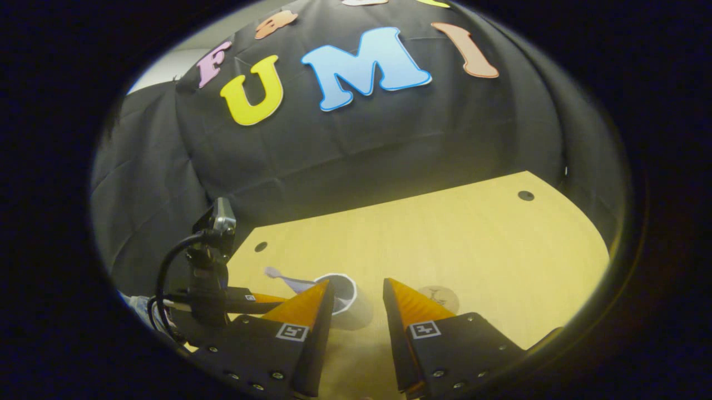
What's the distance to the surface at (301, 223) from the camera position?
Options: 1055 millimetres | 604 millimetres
604 millimetres
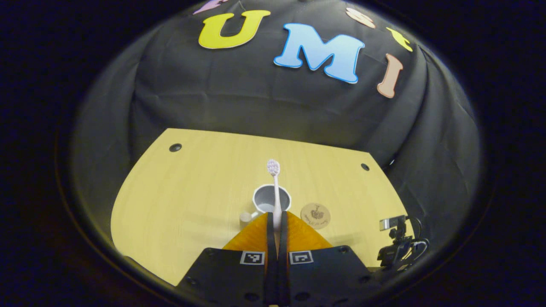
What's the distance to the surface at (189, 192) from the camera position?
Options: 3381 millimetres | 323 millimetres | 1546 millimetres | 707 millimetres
323 millimetres
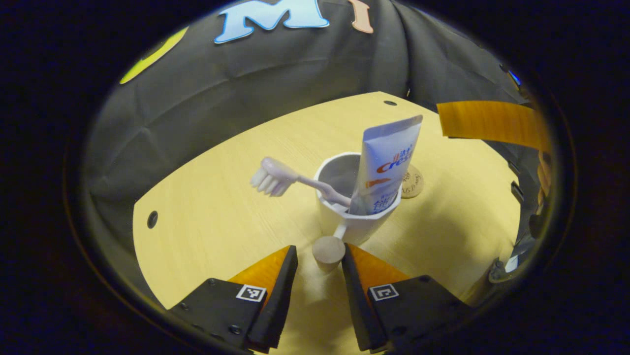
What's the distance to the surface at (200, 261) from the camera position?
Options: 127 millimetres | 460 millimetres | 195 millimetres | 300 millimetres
195 millimetres
